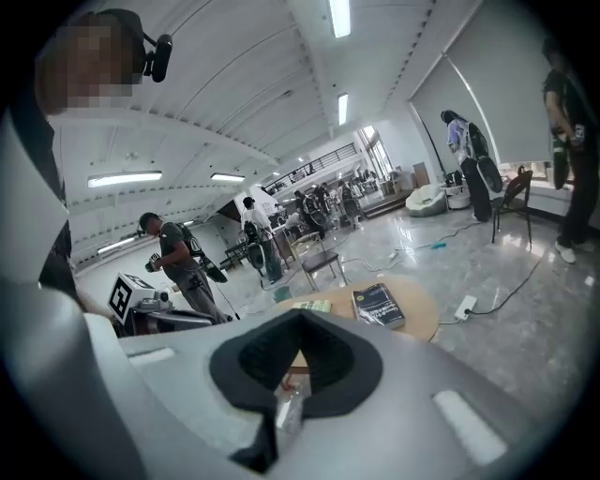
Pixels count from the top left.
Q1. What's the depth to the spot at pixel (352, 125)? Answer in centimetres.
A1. About 339.9 cm.

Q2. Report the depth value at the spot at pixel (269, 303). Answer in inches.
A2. About 78.9 in from the camera.

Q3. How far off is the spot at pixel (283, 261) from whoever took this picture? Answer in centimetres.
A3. Depth: 301.4 cm.

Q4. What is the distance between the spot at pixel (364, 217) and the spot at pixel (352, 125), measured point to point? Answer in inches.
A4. Looks like 112.9 in.

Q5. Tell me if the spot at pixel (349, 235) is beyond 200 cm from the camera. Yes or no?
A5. Yes

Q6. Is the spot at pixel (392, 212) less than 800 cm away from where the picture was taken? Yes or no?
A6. Yes

